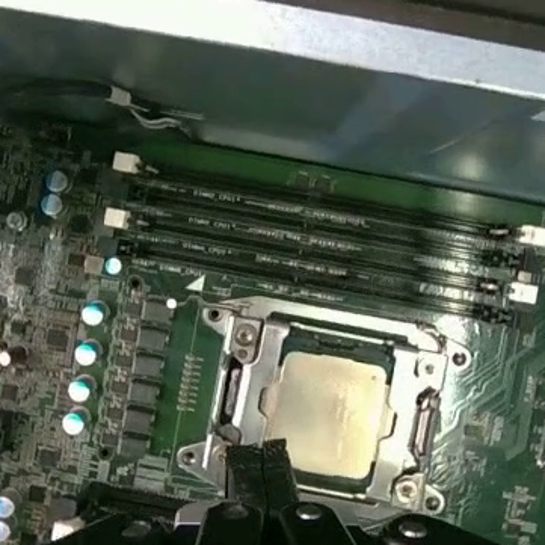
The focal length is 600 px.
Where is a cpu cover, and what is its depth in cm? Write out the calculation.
Position in the image: (249, 367)
Edges: (214, 390), (433, 430)
Size in the image = sqrt((433 - 214)**2 + (430 - 390)**2) = 223 px
True size ~ 8.2 cm
Depth = focal length * true size / size in the image = 600 * 8.2 / 223 = 22.1 cm
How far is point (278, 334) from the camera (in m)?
0.220
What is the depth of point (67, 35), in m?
0.135
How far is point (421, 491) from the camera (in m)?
0.222
